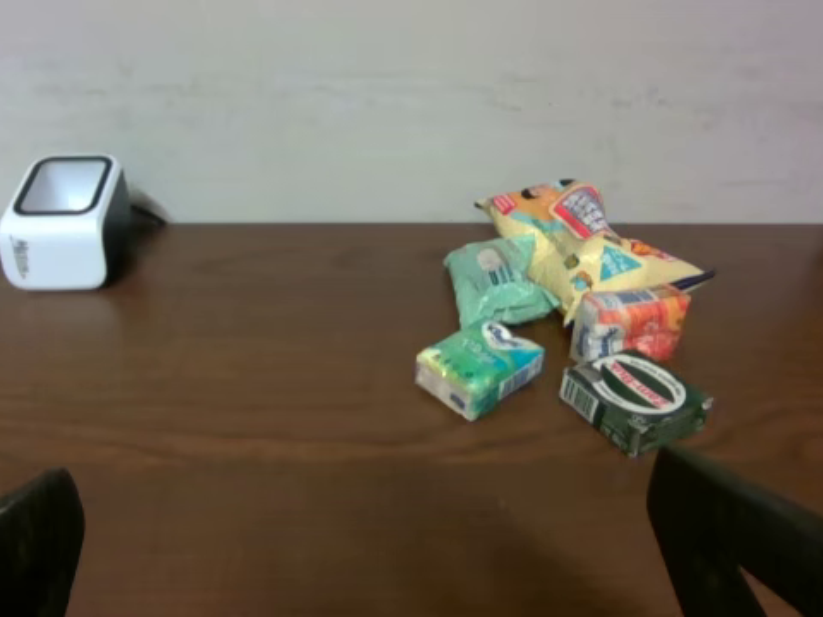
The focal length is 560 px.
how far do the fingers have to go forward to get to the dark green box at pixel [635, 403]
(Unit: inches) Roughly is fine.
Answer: Looks like 8 in.
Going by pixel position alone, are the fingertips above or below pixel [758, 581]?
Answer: In the frame, the fingertips are above pixel [758, 581].
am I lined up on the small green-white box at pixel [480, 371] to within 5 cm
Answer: No
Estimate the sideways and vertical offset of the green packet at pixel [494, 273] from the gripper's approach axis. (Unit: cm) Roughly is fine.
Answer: The in-plane displacement from the gripper axis to the green packet at pixel [494, 273] amounts to 11 cm right and 9 cm down.
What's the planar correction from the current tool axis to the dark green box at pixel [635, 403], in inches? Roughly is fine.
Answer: The alignment correction needed for the dark green box at pixel [635, 403] in the tool frame is 7 in right and 5 in down.
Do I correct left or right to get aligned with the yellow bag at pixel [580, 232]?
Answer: Confirmed: right.
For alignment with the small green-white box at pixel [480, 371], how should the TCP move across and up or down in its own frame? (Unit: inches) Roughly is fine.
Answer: The sideways and vertical offset from the gripper's axis to the small green-white box at pixel [480, 371] is 3 in right and 4 in down.
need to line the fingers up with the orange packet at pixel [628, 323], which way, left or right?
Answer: From what I can see, right.
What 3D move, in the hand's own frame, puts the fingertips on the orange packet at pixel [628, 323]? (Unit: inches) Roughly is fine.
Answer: In gripper coordinates, the offset from the fingertips to the orange packet at pixel [628, 323] is 7 in right, 4 in down and 10 in forward.
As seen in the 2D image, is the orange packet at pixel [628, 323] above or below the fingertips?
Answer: In the 2D image, the orange packet at pixel [628, 323] is above the fingertips.
